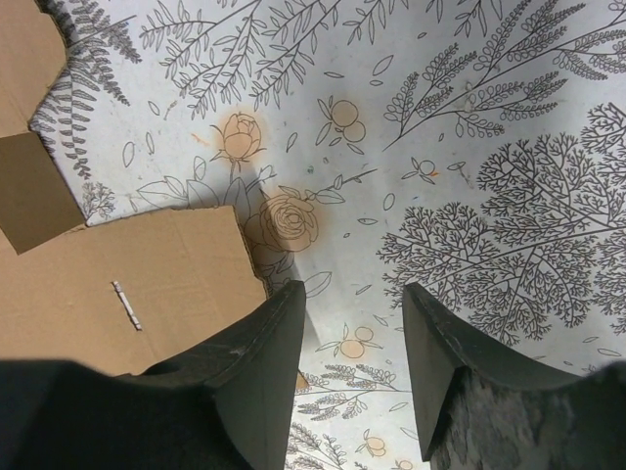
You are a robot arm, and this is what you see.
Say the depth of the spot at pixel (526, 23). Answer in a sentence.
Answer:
The image puts the spot at pixel (526, 23) at a depth of 130 mm.
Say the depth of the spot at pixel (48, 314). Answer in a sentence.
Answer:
The image puts the spot at pixel (48, 314) at a depth of 254 mm.
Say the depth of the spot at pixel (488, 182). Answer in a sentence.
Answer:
The image puts the spot at pixel (488, 182) at a depth of 151 mm.
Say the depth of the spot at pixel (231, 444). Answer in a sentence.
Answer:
The image puts the spot at pixel (231, 444) at a depth of 65 mm.
